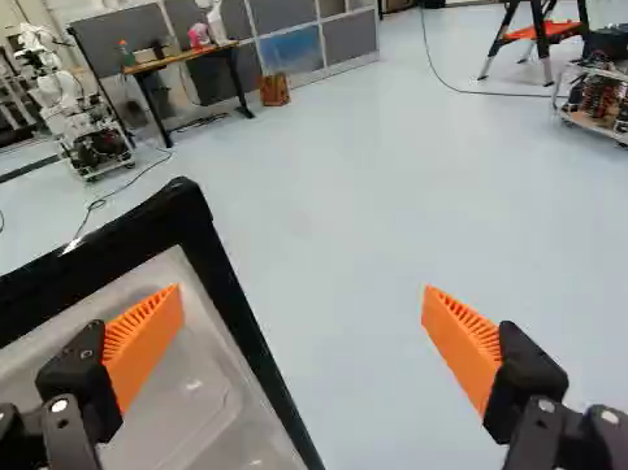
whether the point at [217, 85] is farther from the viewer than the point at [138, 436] Yes.
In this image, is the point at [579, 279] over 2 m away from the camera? No.
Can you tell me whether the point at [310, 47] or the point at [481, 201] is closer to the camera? point at [481, 201]
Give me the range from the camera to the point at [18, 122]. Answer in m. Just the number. 4.38
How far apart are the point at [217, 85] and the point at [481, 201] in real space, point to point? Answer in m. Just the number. 3.08
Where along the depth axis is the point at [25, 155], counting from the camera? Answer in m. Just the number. 3.81
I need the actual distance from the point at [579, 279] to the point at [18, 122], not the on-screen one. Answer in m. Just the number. 6.56
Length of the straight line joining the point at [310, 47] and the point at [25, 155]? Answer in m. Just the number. 3.90
